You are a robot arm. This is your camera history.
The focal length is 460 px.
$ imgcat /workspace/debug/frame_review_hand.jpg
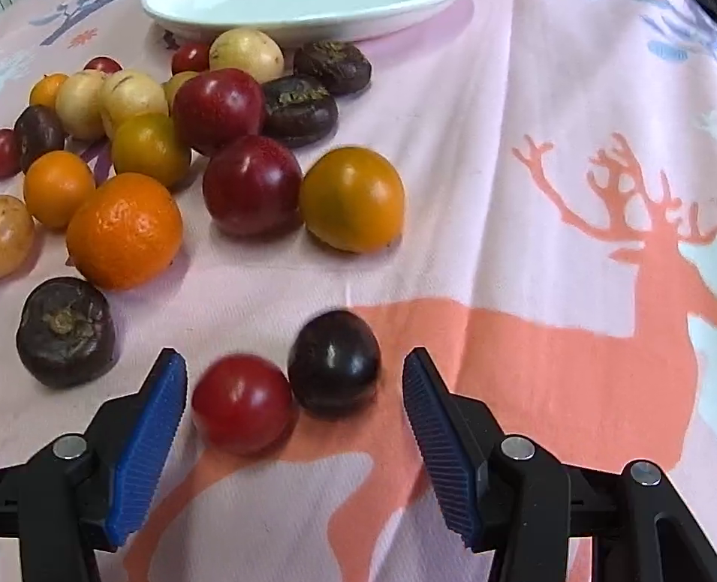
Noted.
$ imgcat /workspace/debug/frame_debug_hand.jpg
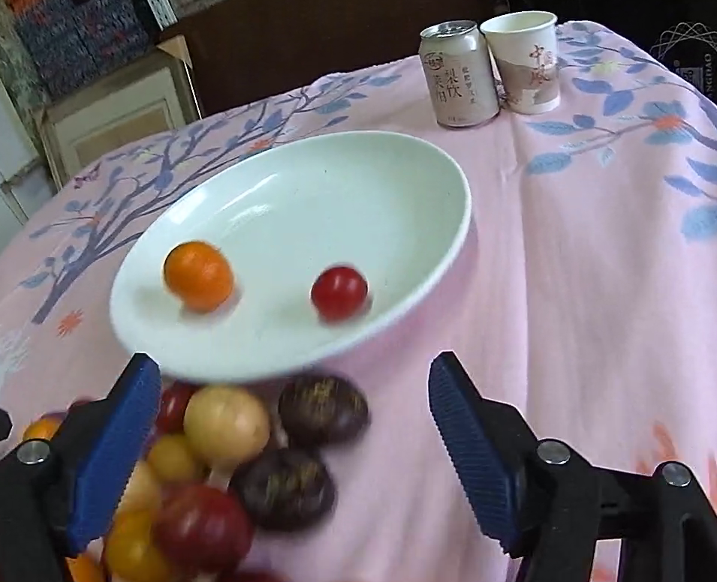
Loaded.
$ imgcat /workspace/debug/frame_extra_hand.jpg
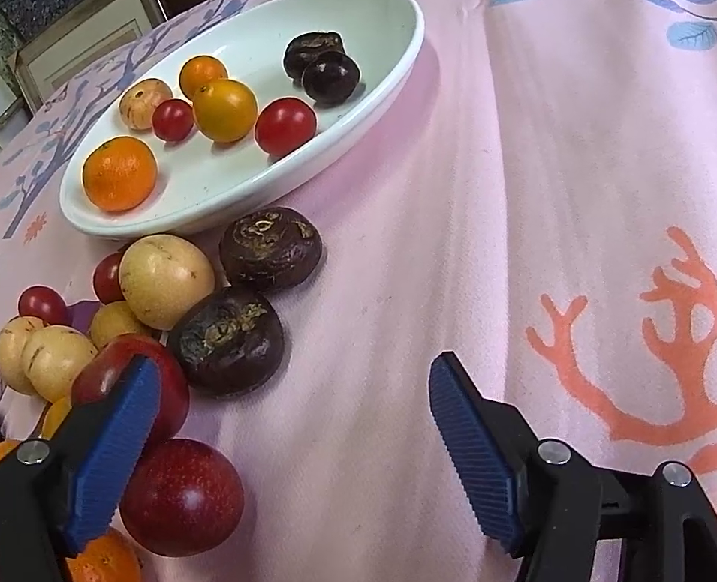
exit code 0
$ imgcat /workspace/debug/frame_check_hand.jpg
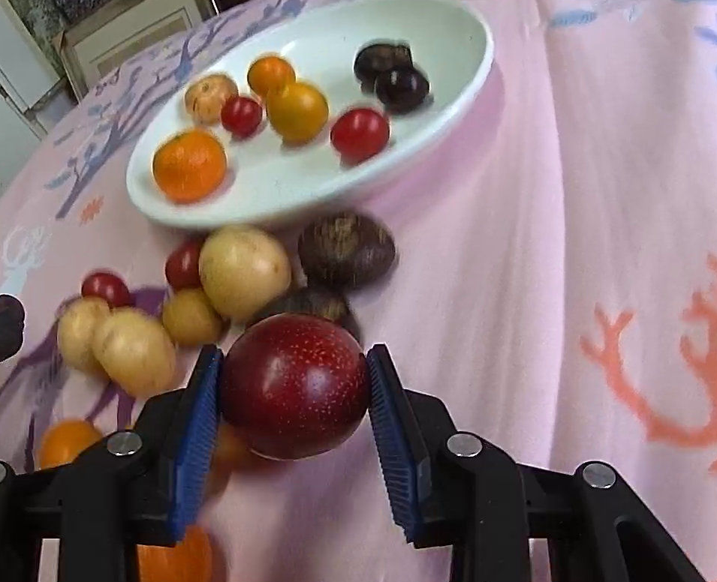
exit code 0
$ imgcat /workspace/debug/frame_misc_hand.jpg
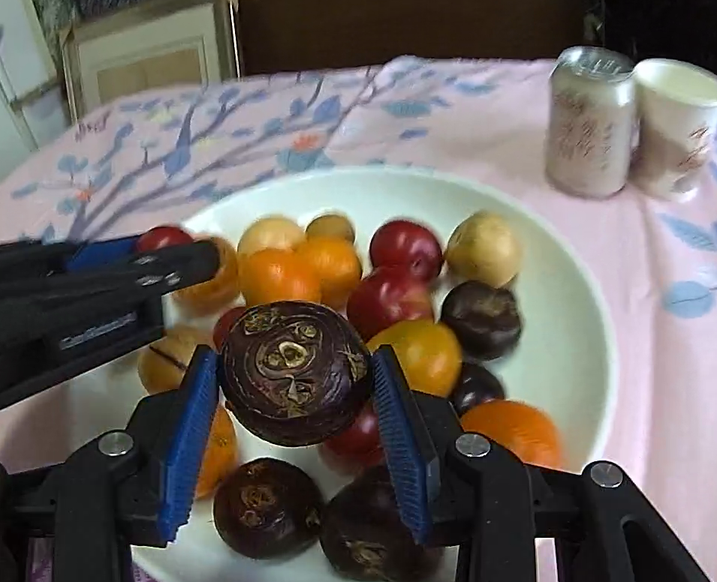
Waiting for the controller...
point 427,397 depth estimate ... 4 inches.
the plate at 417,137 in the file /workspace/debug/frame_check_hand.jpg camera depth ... 8 inches.
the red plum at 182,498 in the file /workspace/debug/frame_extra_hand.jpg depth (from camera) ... 5 inches.
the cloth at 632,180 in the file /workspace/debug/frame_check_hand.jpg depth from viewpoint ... 7 inches.
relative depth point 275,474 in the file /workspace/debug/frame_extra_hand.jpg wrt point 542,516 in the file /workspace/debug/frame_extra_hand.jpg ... 3 inches.
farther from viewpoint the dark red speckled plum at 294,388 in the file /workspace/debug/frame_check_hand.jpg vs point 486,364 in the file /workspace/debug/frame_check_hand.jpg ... Point 486,364 in the file /workspace/debug/frame_check_hand.jpg.
